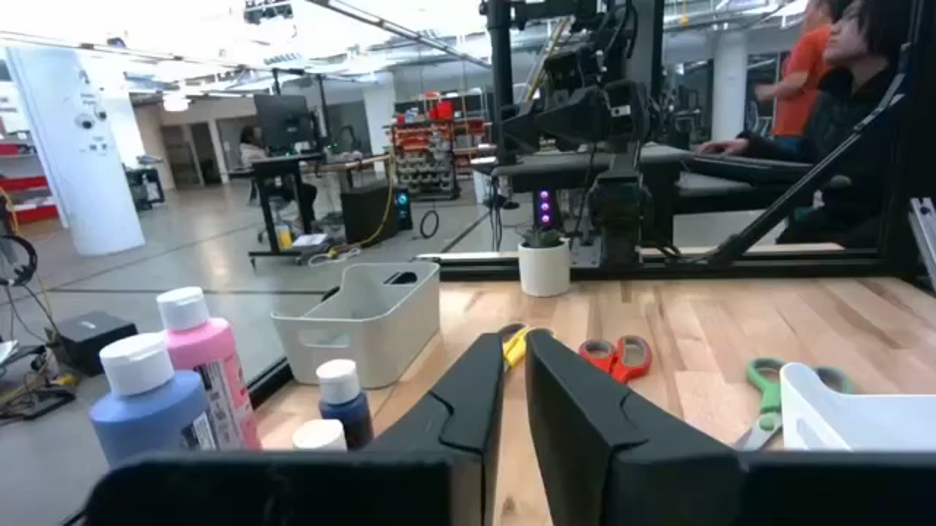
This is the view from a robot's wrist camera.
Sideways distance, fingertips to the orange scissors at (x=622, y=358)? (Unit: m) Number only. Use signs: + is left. -0.142
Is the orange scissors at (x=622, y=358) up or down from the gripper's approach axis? down
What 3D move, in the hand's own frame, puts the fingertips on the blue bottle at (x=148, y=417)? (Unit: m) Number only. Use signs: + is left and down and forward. [0.166, 0.089, 0.090]
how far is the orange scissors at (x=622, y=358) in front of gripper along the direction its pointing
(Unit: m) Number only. 0.329
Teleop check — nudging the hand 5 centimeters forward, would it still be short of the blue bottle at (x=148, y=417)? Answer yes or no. Yes
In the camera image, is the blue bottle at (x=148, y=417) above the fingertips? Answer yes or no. No
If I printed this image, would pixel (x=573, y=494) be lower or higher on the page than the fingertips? Lower
